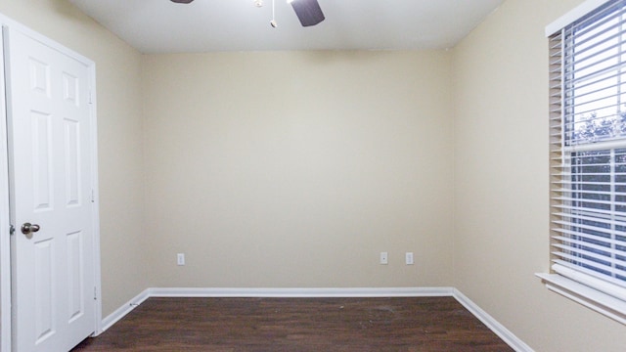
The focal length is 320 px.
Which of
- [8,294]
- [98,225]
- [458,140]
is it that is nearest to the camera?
[8,294]

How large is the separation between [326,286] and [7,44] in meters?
3.06

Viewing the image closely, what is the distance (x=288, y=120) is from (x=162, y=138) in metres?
1.32

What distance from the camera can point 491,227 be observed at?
2.60 m

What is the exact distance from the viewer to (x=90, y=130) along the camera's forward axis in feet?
8.24

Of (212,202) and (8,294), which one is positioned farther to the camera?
(212,202)

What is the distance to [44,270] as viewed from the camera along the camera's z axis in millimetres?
2072

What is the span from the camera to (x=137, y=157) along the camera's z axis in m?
3.20

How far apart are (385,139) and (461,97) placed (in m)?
0.81

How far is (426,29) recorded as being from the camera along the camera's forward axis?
281 centimetres

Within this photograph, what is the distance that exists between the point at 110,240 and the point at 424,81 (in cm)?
331

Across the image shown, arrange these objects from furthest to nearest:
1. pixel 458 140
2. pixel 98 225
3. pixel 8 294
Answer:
pixel 458 140 > pixel 98 225 > pixel 8 294

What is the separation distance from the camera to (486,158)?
8.77ft

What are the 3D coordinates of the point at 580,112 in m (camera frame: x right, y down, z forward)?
(1.51, -0.36, 1.80)

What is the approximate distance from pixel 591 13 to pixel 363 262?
2568 millimetres

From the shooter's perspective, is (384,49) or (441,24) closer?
(441,24)

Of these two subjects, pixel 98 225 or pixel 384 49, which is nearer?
pixel 98 225

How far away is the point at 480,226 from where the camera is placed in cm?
277

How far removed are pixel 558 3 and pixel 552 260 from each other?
1.54 metres

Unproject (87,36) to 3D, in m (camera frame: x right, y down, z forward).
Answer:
(-1.78, -1.10, 2.51)

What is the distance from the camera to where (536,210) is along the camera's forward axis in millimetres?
2074

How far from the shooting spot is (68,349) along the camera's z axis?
2.27m

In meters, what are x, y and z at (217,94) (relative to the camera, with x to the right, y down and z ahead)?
(-0.99, -0.84, 3.29)
